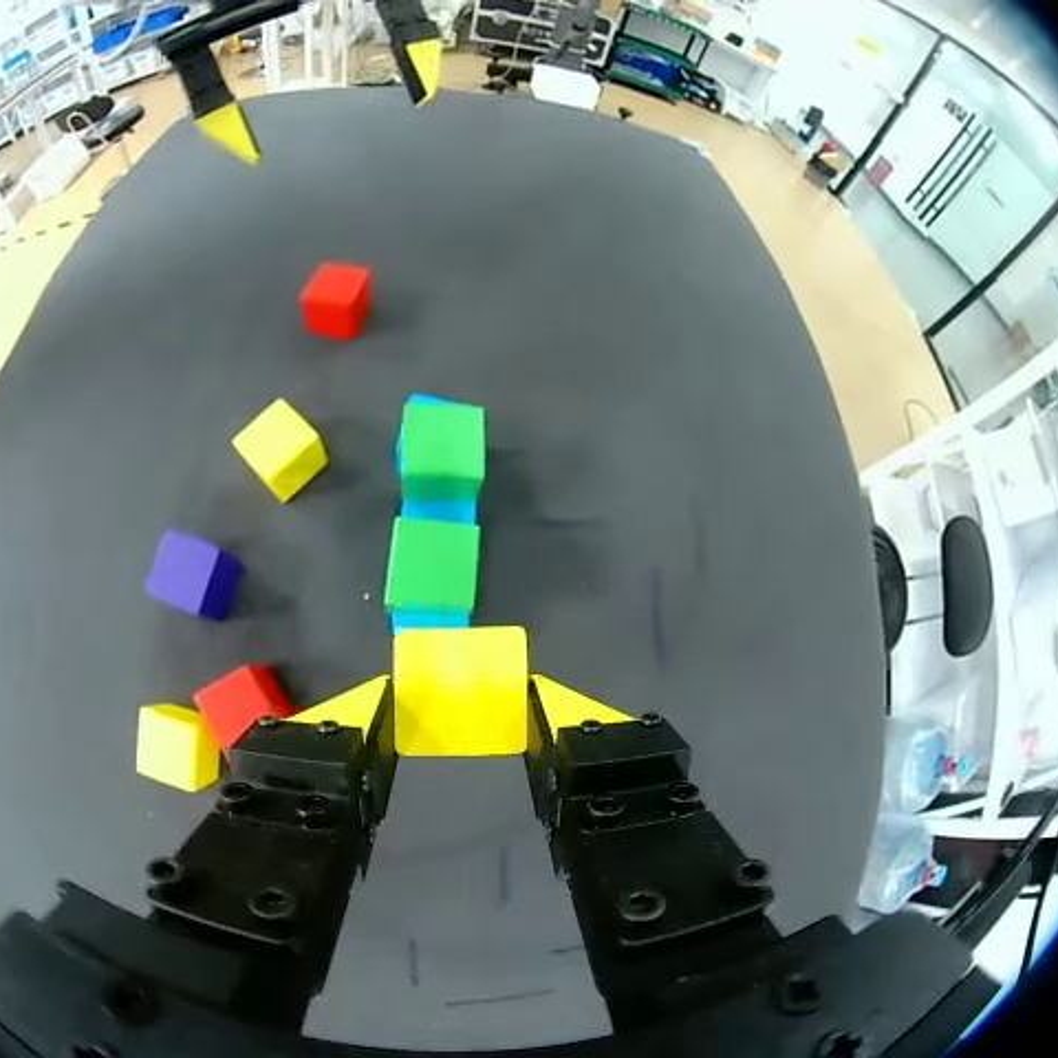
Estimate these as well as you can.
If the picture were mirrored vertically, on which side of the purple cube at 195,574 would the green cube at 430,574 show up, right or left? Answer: right
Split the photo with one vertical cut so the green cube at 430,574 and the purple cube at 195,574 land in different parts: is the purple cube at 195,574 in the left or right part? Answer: left
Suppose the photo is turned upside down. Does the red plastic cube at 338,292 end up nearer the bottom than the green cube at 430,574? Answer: yes
